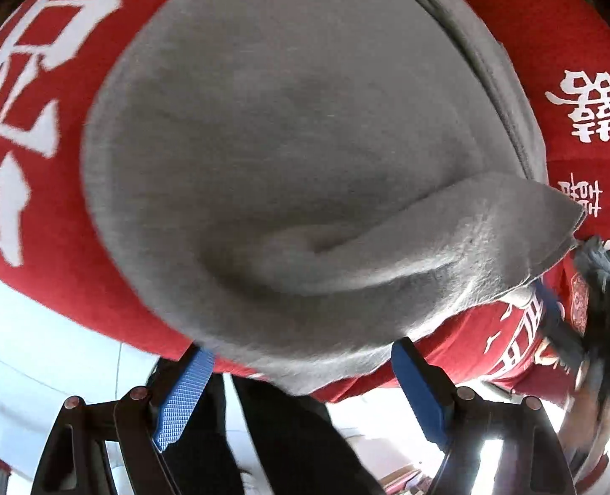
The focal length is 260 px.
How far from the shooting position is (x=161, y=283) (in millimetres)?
98

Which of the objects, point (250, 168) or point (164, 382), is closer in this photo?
point (164, 382)

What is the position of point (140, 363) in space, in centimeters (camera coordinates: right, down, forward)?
(-52.6, 36.0, 64.3)

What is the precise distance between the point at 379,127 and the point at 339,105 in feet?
0.08

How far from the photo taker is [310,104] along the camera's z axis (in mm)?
101

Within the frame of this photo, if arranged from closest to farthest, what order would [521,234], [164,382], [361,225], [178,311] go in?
[164,382]
[178,311]
[361,225]
[521,234]

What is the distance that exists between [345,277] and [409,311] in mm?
44

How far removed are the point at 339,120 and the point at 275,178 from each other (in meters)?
0.04

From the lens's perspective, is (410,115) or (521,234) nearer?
(410,115)

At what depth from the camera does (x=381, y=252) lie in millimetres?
117

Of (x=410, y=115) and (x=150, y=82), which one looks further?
(x=410, y=115)

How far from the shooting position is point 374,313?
0.414 ft

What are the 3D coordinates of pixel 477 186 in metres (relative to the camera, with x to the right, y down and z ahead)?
(0.108, -0.041, 0.134)

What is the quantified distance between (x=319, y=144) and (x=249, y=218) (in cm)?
4.5

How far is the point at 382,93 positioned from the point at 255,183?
0.258 ft

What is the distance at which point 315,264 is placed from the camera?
0.11 metres

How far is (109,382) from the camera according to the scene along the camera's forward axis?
592 millimetres

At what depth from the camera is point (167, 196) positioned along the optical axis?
9.5 cm

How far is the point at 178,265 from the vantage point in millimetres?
99

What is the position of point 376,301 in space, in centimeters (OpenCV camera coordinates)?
(3.7, 2.7, 12.7)

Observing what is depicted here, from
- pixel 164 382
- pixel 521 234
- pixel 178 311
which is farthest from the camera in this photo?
pixel 521 234

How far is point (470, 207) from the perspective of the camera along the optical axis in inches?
5.09

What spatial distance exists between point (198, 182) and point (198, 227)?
1.9 cm
